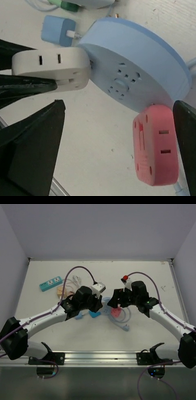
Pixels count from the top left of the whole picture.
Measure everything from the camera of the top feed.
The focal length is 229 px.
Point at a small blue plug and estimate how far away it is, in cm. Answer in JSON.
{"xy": [57, 28], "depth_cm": 33.4}
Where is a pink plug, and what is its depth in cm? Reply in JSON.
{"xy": [156, 148], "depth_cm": 15.4}
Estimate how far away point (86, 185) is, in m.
0.343
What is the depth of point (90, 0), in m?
0.289
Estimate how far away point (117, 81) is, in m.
0.183
